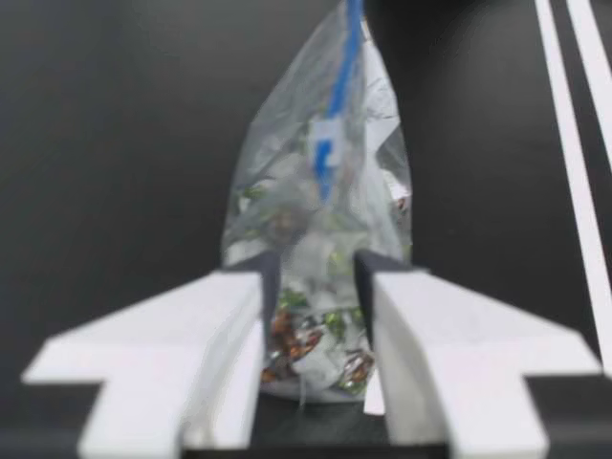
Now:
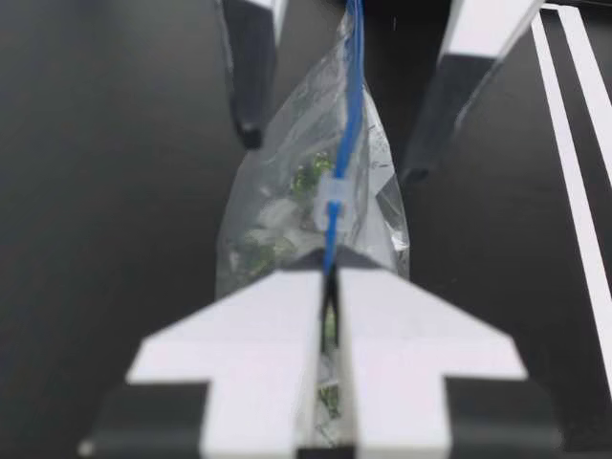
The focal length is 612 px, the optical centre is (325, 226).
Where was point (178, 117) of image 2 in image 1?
[192, 71]
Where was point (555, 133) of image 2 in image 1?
[553, 96]
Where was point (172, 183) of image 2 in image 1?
[187, 132]
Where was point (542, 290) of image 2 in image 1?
[535, 239]
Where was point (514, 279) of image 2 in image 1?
[509, 229]
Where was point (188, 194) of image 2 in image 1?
[203, 143]
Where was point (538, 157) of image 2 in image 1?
[537, 118]
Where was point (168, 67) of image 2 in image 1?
[182, 24]
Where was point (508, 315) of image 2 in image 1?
[502, 260]
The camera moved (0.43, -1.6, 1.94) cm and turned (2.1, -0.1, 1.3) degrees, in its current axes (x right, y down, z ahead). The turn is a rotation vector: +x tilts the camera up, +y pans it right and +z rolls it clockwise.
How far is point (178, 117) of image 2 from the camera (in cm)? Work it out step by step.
Match in image 1: (192, 71)
Lens distortion: small
Without the rotation = (192, 71) rotated by (-2.1, 0.1, -1.3) degrees = (191, 98)
Disparity in y = 98 - 117 = -19 px
Pixels from centre = 98 - 226 = -128 px
Depth = (focal length * move down - pixels from centre * move ahead) / disparity = (612 * (-1.6) - (-128) * 1.94) / (-19) = (-979.2 - (-248.32)) / (-19) = -730.88 / (-19) = 38.5 cm
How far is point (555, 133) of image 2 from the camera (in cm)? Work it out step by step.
Match in image 1: (553, 96)
Lens distortion: small
Without the rotation = (553, 96) rotated by (-2.1, 0.1, -1.3) degrees = (550, 114)
Disparity in y = 114 - 133 = -19 px
Pixels from centre = 114 - 226 = -112 px
Depth = (focal length * move down - pixels from centre * move ahead) / disparity = (612 * (-1.6) - (-112) * 1.94) / (-19) = (-979.2 - (-217.28)) / (-19) = -761.92 / (-19) = 40.1 cm
